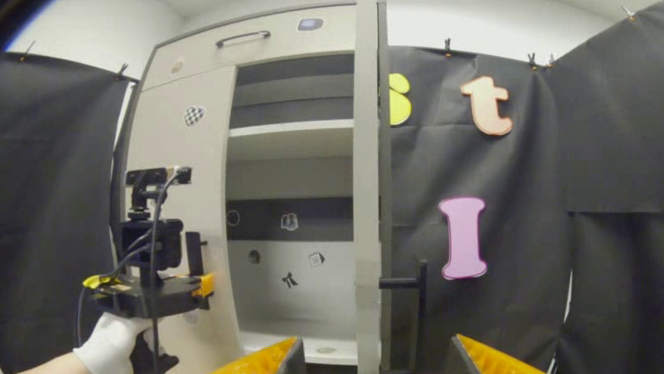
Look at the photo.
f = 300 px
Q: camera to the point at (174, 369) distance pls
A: The point at (174, 369) has a depth from the camera of 45.9 centimetres.
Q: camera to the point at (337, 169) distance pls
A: The point at (337, 169) has a depth from the camera of 78.1 centimetres.
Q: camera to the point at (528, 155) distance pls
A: The point at (528, 155) has a depth from the camera of 92.7 centimetres.
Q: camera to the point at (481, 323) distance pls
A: The point at (481, 323) has a depth from the camera of 85.7 centimetres.
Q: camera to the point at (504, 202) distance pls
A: The point at (504, 202) has a depth from the camera of 89.6 centimetres.
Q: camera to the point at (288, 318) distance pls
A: The point at (288, 318) has a depth from the camera of 78.7 centimetres.
